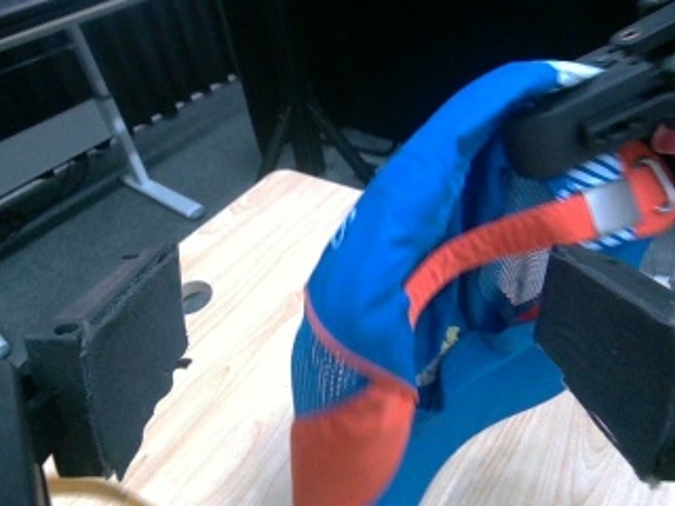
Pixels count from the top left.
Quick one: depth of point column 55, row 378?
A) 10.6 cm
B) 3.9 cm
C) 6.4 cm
C

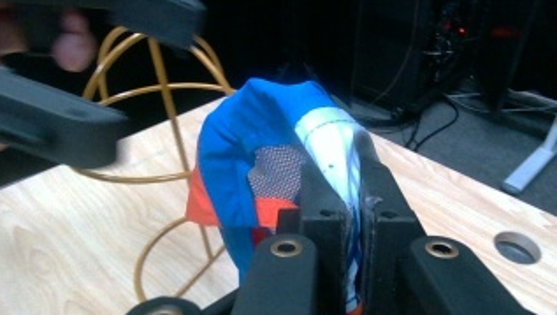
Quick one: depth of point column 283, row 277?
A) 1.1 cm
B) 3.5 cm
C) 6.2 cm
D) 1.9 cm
C

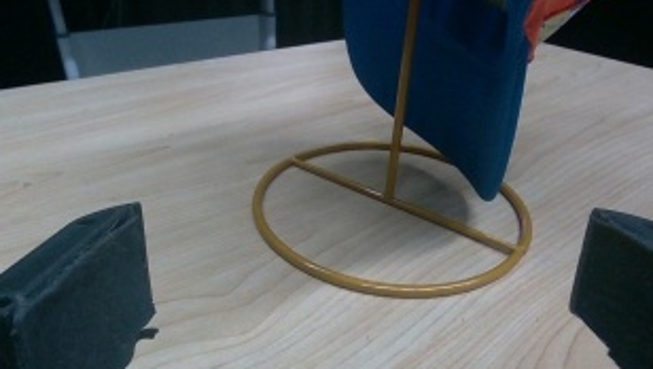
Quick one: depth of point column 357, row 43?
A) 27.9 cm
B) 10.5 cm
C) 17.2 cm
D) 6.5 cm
A

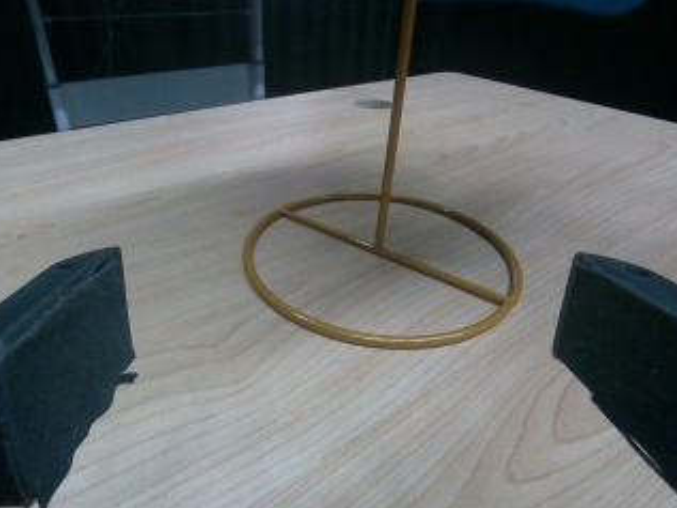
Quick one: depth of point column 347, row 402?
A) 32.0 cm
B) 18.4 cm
B

